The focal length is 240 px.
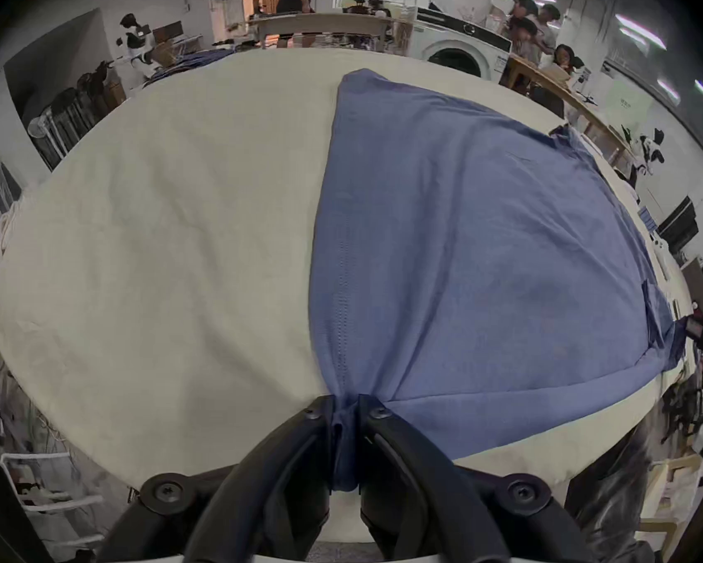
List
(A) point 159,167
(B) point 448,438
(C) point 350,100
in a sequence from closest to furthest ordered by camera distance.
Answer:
(B) point 448,438
(A) point 159,167
(C) point 350,100

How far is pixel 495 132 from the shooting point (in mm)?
240

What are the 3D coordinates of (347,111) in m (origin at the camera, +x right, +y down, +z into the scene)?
(-0.002, -0.192, 0.223)

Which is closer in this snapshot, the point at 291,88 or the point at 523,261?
the point at 523,261

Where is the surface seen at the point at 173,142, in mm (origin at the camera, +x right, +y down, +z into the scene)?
(-198, -161, 186)

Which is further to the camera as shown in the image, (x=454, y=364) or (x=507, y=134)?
(x=507, y=134)

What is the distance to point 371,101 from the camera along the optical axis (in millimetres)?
240

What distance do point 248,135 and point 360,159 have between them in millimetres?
120

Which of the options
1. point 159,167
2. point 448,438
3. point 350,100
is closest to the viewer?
point 448,438

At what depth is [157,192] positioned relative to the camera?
5.94 inches

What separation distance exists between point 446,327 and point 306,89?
0.353 m

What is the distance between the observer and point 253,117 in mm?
213

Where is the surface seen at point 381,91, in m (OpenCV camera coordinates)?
(0.044, -0.262, 0.256)

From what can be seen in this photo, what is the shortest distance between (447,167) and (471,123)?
12.9cm

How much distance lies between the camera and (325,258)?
148 mm

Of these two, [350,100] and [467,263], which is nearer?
[467,263]

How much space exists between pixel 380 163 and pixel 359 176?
25mm

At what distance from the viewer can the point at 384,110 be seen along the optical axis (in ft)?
0.724

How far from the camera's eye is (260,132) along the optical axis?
0.196m

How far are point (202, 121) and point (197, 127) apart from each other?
18 millimetres

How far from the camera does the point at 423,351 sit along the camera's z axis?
145mm

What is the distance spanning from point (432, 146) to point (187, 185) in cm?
21.9

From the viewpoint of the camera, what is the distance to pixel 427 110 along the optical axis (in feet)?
0.796
